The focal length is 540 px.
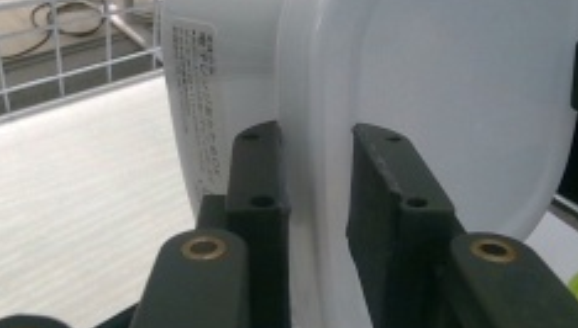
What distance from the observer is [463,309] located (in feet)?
0.225

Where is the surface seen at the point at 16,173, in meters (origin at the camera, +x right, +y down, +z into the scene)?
(-0.247, 0.009, 0.480)

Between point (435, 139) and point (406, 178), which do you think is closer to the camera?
point (406, 178)

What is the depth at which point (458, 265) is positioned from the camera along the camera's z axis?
0.235ft

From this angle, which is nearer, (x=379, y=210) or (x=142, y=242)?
(x=379, y=210)

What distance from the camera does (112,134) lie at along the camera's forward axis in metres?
0.545

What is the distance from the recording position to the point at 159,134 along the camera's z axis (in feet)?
1.834

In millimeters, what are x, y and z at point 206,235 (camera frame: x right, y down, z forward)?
(-12, 10, 76)

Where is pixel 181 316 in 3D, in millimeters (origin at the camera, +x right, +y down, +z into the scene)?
(-12, 17, 60)

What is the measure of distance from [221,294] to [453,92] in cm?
12.5

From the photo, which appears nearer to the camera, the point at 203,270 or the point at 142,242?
the point at 203,270

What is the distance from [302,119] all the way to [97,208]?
392 millimetres

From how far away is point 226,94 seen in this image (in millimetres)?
154

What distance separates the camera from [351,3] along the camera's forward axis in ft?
0.372

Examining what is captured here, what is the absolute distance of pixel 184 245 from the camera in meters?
0.074

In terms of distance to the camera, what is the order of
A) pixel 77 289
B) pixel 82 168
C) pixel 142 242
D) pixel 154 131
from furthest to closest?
pixel 154 131, pixel 82 168, pixel 142 242, pixel 77 289

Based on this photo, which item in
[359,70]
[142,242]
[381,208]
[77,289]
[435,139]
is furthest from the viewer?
[142,242]

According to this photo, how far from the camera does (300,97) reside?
0.375 ft

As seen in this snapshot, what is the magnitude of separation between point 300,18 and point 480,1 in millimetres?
72

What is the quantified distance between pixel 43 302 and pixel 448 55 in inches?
13.72

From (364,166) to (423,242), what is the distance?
0.081 feet

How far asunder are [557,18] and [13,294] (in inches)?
15.19

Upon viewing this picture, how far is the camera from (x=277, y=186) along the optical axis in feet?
0.291
